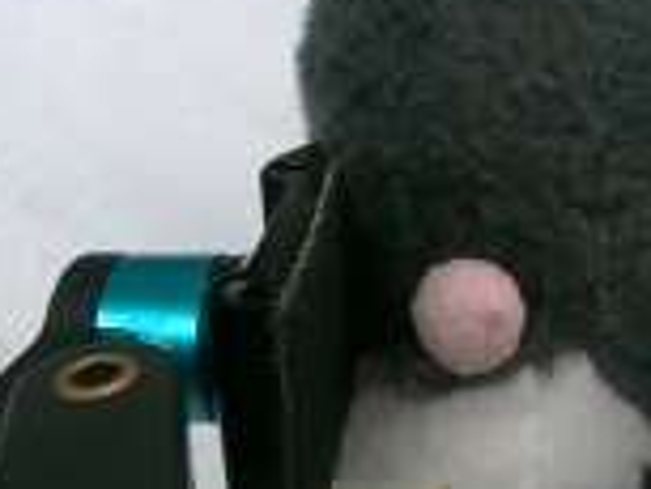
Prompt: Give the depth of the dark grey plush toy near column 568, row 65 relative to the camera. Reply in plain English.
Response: The dark grey plush toy near column 568, row 65 is at a depth of 7.8 centimeters.

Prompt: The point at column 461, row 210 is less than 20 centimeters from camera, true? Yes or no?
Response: Yes

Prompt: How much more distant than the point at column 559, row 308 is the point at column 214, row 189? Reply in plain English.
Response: Along the depth axis, the point at column 214, row 189 lies beyond the point at column 559, row 308 by 18.9 centimeters.

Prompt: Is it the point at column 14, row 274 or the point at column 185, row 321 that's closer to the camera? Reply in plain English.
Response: Comparing the point at column 14, row 274 and the point at column 185, row 321, the smaller distance from the camera belongs to the point at column 185, row 321.

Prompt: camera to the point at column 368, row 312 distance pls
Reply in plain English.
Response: The estimated depth of the point at column 368, row 312 from the camera is 9.0 centimeters.

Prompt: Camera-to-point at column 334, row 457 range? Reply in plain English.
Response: The distance between the camera and the point at column 334, row 457 comes out to 8.2 centimeters.

